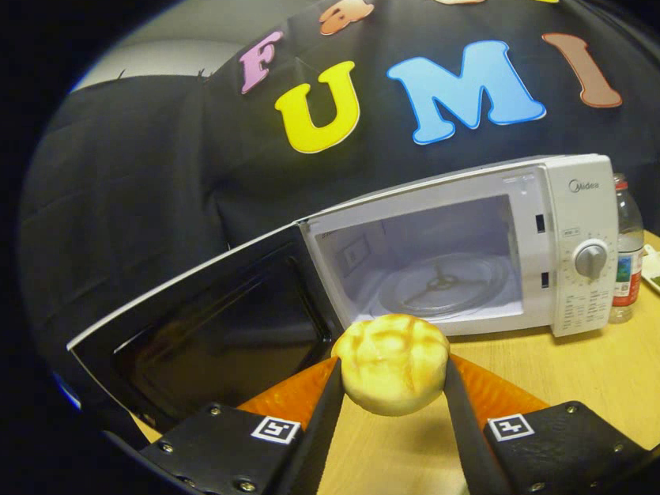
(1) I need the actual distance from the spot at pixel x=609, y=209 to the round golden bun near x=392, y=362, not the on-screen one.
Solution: About 25.4 cm, straight-line.
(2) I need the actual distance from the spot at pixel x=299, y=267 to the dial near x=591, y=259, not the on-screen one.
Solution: About 35.3 cm, straight-line.
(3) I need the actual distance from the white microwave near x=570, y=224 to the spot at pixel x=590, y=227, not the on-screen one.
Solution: About 2.3 cm, straight-line.
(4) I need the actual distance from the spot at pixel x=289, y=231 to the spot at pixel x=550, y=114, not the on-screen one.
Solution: About 63.2 cm, straight-line.
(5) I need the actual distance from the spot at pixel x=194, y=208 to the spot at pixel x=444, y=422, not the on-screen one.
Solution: About 111.2 cm, straight-line.
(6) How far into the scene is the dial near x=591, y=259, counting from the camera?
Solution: Maybe 15.3 cm.
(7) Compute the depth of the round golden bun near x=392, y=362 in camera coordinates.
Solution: Close to 10.9 cm.
